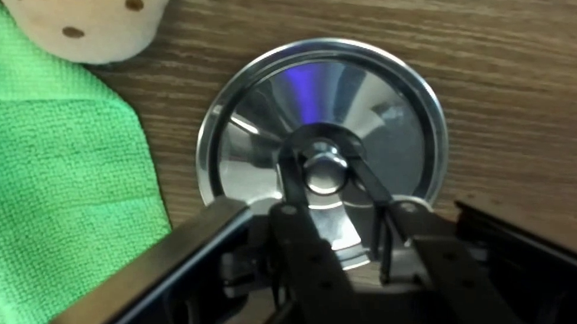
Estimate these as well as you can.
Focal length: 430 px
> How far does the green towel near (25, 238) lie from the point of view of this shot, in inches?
Around 6.6 inches.
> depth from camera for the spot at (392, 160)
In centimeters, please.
Around 17.7 centimeters.
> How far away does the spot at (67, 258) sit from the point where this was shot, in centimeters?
17.9 centimeters.
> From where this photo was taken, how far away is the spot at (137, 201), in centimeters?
Its depth is about 17.5 centimeters.
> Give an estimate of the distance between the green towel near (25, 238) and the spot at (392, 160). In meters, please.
0.150 meters
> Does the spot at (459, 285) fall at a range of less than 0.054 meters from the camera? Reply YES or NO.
NO
